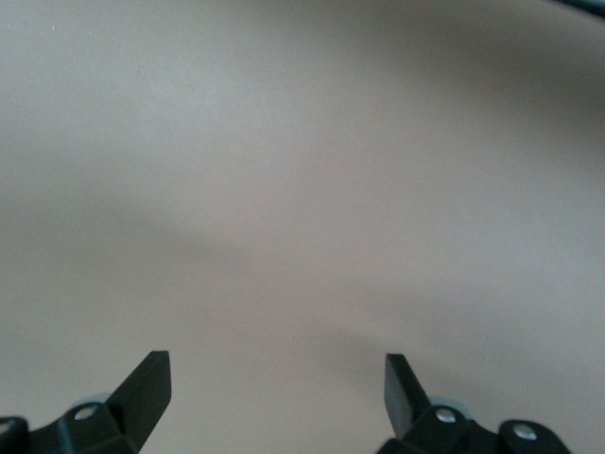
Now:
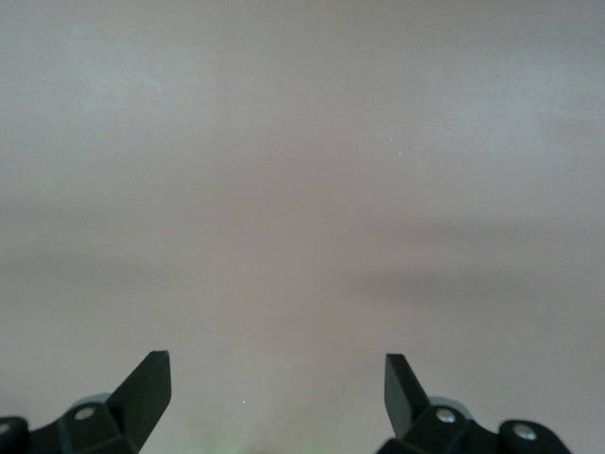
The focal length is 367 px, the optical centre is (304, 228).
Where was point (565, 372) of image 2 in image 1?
out of view
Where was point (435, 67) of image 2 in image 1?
[569, 277]
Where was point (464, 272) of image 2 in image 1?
out of view
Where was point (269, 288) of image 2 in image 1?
out of view
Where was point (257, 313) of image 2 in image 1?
out of view
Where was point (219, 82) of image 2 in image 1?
[296, 201]
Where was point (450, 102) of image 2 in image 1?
[575, 325]
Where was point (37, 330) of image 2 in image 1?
out of view
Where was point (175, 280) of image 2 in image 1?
hidden
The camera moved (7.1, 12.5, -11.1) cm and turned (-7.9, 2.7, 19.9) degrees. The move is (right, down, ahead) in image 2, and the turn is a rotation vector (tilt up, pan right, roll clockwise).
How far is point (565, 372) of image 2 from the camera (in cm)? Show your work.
In image 1: out of view, so can't triangulate
Depth by eye ≈ 59.9 cm
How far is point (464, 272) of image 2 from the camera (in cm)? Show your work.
In image 1: out of view, so can't triangulate
Depth by eye ≈ 56.2 cm
